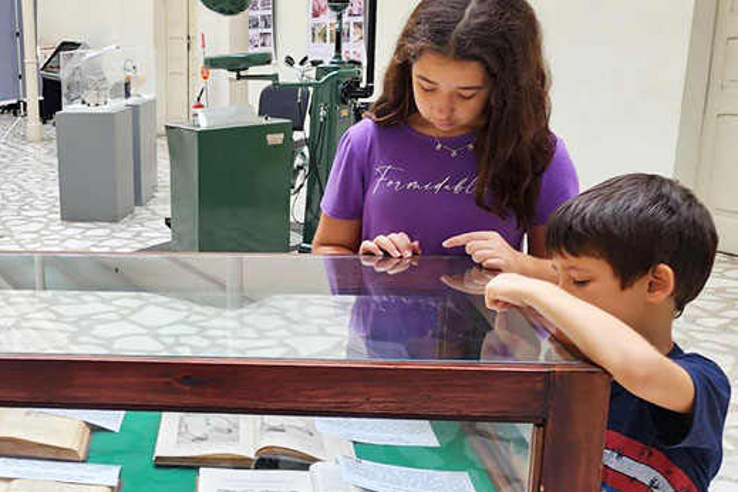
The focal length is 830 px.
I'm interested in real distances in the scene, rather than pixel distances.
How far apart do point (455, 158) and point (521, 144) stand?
0.12 metres

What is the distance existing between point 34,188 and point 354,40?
3.03m

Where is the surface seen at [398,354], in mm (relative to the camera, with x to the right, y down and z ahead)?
(29, 104, 799)

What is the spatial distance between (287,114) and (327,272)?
212 inches

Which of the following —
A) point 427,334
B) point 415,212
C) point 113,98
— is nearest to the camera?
point 427,334

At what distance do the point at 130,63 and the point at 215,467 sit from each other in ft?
18.3

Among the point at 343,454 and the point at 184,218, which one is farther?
the point at 184,218

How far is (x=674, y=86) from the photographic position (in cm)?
464

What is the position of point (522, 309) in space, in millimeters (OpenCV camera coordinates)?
(170, 70, 925)

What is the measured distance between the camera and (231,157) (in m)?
4.10

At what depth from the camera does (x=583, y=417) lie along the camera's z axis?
764mm

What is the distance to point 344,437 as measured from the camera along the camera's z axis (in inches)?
39.9

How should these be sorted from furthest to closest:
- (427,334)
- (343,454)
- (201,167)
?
1. (201,167)
2. (343,454)
3. (427,334)

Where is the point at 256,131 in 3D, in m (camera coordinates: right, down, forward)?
(-0.57, -0.58, 4.17)

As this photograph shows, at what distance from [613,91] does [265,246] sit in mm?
2278

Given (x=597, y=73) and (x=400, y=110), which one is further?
(x=597, y=73)

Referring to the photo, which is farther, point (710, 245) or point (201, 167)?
point (201, 167)

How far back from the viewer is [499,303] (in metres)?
0.95

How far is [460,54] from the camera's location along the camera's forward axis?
1.25 meters

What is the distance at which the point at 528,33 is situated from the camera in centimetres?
130

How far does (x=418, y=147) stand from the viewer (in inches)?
57.0

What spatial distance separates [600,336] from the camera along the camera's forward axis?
776mm

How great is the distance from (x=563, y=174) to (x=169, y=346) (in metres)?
0.83
